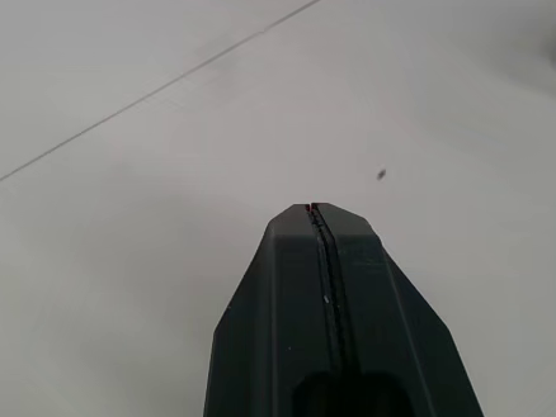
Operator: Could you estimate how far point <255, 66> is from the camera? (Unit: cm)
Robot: 27.0 centimetres.
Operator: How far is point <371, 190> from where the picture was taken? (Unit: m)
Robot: 0.202 metres.
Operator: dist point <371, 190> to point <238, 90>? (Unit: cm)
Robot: 9.8 centimetres.
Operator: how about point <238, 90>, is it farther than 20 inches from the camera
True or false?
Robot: False.
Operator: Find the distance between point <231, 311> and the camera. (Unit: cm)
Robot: 7.1 centimetres.
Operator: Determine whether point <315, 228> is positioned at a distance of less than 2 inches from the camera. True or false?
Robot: False.
